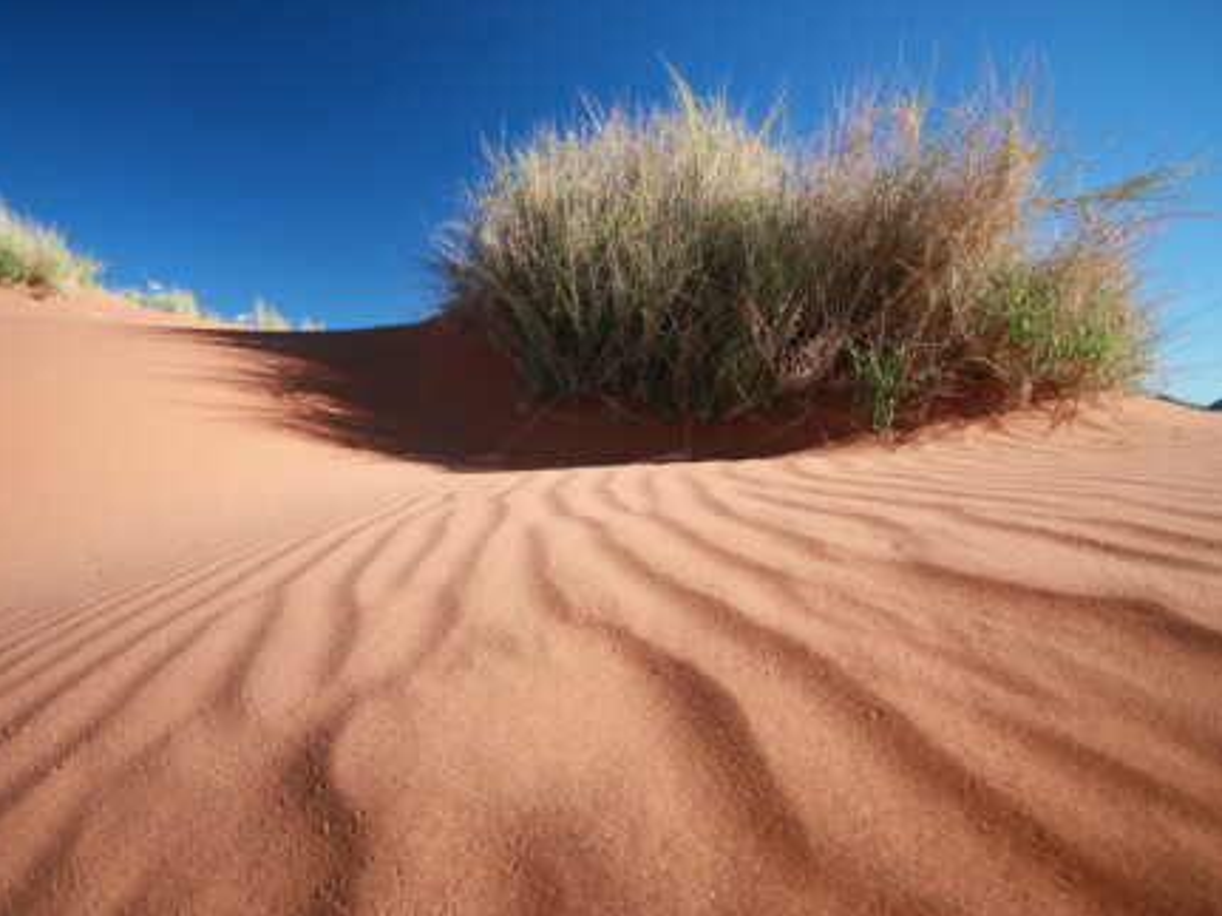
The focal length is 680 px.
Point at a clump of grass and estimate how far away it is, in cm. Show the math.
Location: (806, 259)
Edge pixels: (438, 253), (1135, 259)
Size in pixels = √((1135 − 438)² + (259 − 253)²) = 697 px
Physical size ≈ 175.0 cm
Distance = focal length × physical size / size in pixels = 680 × 175.0 / 697 = 170.7 cm
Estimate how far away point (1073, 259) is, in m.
1.608
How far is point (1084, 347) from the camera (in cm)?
158.7
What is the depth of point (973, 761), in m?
0.624
